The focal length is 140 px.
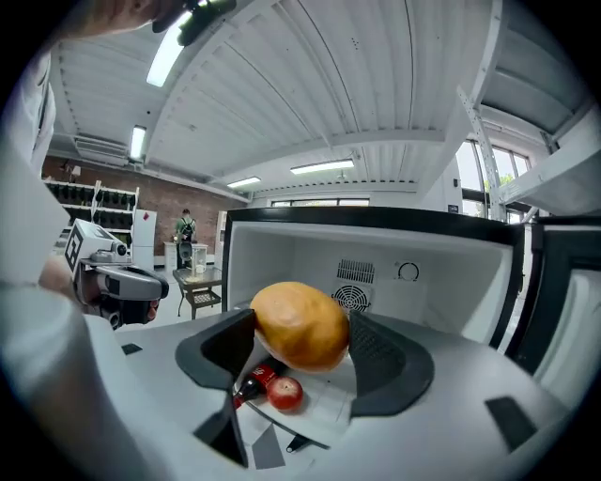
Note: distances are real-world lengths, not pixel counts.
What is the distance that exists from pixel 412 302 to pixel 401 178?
12.122 feet

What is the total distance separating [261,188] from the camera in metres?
4.67

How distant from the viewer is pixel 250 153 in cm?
259.5

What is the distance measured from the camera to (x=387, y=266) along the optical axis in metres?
0.29

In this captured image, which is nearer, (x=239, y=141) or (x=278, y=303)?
(x=278, y=303)

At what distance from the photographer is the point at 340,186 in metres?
3.68

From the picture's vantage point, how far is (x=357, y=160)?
8.138 feet

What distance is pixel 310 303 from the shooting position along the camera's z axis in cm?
9.4

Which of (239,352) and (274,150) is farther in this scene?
(274,150)

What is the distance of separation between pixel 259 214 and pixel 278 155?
2.74m

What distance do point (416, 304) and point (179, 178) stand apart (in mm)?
4875

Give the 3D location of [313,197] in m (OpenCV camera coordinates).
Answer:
(0.340, -1.277, 4.080)

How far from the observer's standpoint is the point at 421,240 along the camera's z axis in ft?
0.35

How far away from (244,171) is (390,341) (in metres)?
3.80

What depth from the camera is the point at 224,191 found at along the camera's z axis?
4.15 m

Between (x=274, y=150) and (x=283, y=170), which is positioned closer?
(x=274, y=150)

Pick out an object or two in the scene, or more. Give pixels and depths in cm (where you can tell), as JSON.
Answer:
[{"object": "apple", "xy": [285, 393]}, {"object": "orange fruit", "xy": [300, 324], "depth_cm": 8.3}]

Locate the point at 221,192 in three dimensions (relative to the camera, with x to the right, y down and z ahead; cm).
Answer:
(-258.9, -157.3, 408.5)
